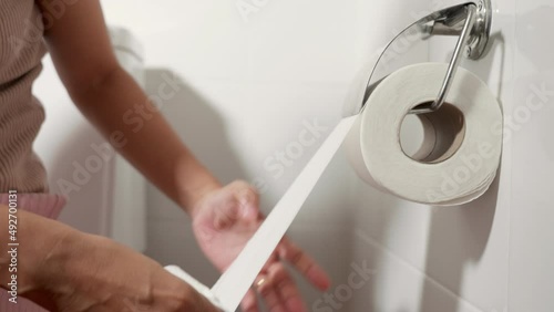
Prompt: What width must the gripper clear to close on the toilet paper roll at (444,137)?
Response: 106 mm.

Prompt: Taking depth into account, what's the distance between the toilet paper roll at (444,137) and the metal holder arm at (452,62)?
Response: 71 mm.

